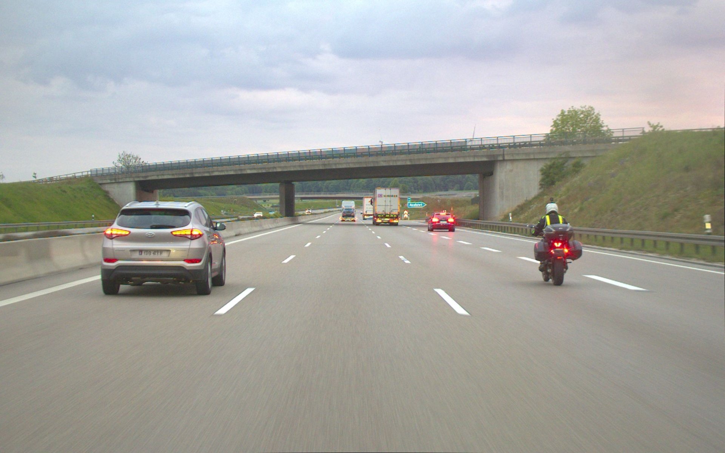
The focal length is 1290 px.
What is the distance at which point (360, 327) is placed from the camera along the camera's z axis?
57.1 ft

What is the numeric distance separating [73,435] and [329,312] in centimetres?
1101

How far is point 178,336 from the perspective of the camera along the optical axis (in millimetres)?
16101

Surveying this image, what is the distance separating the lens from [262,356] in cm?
1391

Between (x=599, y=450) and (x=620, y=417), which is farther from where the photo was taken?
(x=620, y=417)

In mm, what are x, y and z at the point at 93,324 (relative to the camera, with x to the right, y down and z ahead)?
(-3676, 1399, 17801)

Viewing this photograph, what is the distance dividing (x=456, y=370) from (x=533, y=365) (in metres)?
0.91

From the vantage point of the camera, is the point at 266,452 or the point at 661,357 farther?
the point at 661,357

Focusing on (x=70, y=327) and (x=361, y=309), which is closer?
(x=70, y=327)

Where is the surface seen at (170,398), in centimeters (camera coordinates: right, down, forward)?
(-159, 147, 1087)

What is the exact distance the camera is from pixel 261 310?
20048 millimetres

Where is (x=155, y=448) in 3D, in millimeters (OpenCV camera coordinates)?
(-1364, 1498, 8611)

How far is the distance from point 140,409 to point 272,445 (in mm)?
1887

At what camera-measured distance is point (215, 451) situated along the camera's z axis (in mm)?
8533

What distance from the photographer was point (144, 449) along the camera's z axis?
8.59 meters

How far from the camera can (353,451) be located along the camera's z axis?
8.56m

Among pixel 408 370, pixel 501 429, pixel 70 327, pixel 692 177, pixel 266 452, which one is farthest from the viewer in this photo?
pixel 692 177

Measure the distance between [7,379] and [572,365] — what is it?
5.54 meters

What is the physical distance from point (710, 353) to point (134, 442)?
25.5ft

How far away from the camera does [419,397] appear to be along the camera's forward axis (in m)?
11.0

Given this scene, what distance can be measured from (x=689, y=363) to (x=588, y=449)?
5.26m

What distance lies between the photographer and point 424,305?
21.4m

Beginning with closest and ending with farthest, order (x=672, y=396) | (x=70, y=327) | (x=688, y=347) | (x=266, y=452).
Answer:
(x=266, y=452) < (x=672, y=396) < (x=688, y=347) < (x=70, y=327)
